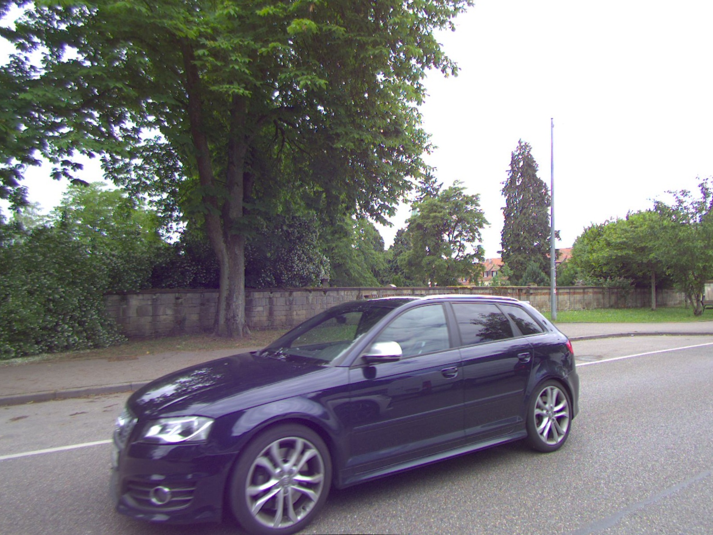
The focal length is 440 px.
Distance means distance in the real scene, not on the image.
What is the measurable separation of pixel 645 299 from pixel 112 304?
32788mm

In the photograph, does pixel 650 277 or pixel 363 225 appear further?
pixel 363 225

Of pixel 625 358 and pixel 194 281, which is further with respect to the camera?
pixel 194 281

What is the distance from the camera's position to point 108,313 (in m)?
12.4

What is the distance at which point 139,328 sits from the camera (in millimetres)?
12714

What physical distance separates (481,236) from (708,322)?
3953 centimetres

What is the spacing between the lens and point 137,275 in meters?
13.1

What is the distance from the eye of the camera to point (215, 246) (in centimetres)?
1224

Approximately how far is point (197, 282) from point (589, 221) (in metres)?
29.6

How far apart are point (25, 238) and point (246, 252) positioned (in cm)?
584

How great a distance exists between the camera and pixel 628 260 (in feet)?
87.1

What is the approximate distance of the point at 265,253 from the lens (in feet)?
51.3

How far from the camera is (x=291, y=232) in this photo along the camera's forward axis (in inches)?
609

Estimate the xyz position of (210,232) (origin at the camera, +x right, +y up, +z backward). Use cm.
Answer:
(-406, 92, -1217)

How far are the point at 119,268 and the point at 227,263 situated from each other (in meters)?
3.75

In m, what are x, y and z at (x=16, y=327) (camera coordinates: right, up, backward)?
(-7.04, -1.19, -9.08)

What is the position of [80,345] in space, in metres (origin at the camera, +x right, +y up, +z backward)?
(-6.46, -1.75, -10.24)

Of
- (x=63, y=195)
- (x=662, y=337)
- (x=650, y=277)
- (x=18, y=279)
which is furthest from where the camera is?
(x=63, y=195)

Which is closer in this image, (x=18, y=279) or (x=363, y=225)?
(x=18, y=279)

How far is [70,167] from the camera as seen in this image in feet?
34.0

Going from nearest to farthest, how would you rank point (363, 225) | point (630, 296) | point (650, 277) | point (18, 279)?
point (18, 279) → point (650, 277) → point (630, 296) → point (363, 225)

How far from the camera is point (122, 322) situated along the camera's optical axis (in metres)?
12.5

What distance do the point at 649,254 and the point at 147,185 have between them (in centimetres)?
2314
